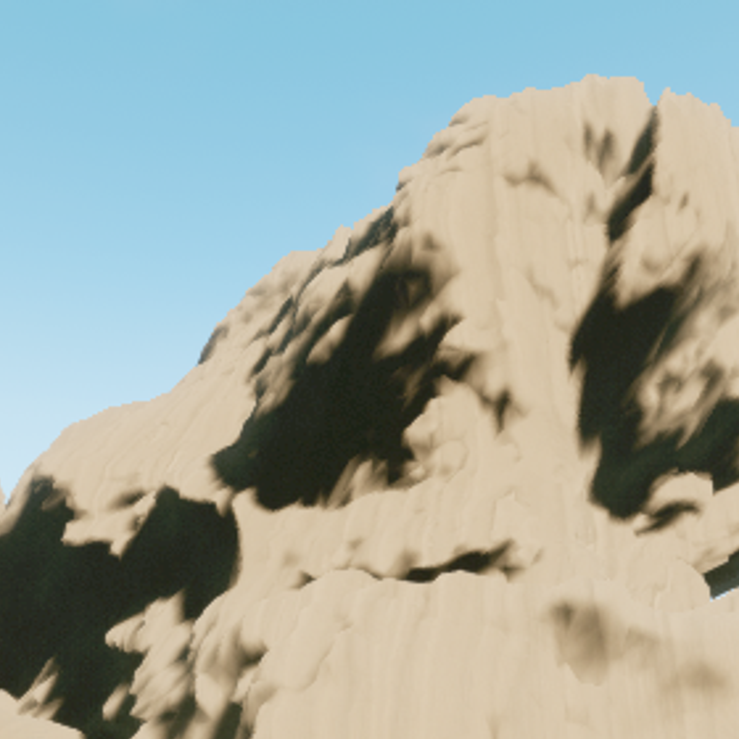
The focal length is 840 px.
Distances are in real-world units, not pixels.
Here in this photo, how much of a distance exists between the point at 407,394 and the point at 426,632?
957cm

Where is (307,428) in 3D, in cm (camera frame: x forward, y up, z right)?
(3378, -237, -244)

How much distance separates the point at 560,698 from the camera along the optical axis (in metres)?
23.0

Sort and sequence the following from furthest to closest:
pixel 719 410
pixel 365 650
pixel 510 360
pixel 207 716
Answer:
pixel 719 410, pixel 510 360, pixel 207 716, pixel 365 650

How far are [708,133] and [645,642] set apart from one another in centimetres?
2150

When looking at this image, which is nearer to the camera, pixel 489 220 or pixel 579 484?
pixel 489 220

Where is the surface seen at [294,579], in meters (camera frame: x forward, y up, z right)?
(28.24, -6.98, -2.47)

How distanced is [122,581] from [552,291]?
2380 centimetres

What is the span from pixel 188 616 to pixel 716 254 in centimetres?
2513

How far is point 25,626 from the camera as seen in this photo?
149 ft

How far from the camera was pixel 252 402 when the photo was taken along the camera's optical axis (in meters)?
43.8

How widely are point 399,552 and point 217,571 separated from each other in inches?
396

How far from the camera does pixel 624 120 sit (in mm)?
34423

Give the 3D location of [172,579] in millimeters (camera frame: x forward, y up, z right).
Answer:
(37339, -9218, -8601)

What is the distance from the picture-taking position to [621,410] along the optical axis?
34736 millimetres

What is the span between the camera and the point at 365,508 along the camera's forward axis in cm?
2939

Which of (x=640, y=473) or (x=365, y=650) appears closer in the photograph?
(x=365, y=650)

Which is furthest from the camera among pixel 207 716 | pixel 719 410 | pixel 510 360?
pixel 719 410

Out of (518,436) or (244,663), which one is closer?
(244,663)

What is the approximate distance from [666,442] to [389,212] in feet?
50.8

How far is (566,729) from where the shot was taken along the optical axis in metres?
22.7

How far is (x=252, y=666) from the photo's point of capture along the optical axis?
2611 cm

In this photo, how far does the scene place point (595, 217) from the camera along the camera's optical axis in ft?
114
